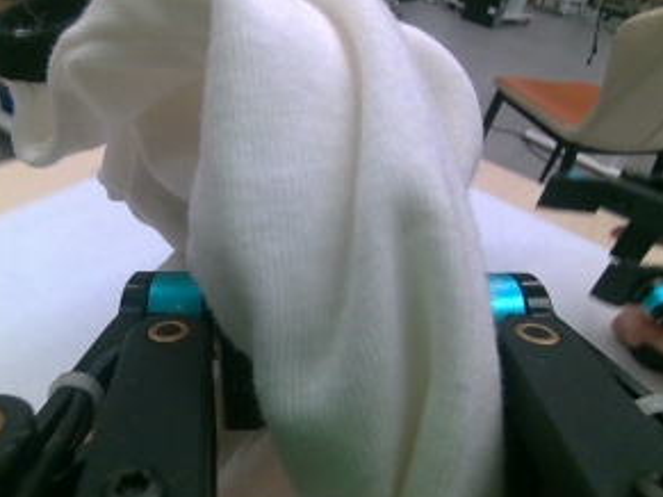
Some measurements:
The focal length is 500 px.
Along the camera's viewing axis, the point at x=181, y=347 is 73mm out.
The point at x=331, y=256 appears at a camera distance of 67mm.
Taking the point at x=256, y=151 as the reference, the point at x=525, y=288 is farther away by 33mm.
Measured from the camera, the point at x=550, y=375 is 70mm away.
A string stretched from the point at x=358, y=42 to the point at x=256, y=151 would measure 21mm.
